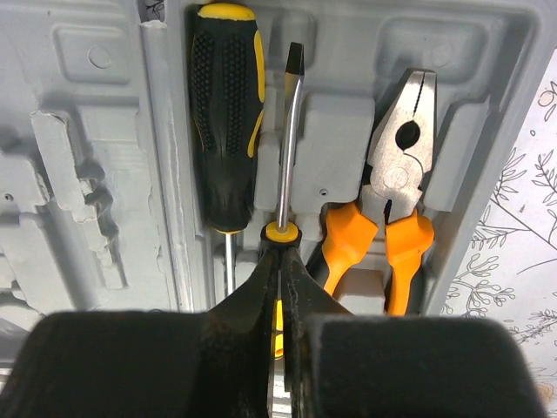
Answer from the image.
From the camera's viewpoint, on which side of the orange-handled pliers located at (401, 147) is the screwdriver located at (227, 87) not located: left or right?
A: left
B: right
B
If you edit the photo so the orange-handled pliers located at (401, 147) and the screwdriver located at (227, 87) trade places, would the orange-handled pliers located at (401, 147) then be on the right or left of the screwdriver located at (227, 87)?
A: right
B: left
B
